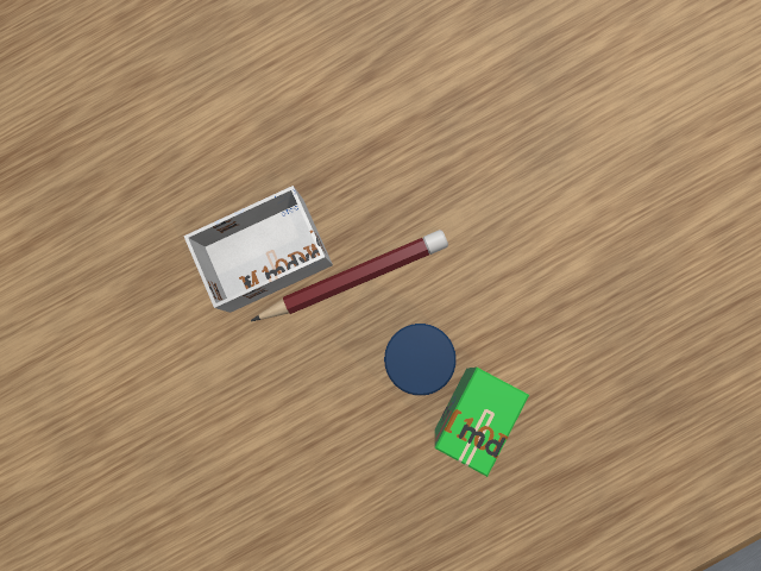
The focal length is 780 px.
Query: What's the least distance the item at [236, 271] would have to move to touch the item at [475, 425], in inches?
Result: 4
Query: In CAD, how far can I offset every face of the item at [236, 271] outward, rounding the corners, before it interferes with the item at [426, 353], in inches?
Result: 2
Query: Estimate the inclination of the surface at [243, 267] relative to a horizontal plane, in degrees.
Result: 0
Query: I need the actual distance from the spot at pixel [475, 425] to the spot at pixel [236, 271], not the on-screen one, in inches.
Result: 7
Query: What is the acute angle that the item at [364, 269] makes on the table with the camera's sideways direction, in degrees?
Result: 23
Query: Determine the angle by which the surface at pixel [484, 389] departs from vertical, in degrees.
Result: 90
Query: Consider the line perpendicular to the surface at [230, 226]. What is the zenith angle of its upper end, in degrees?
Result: 90
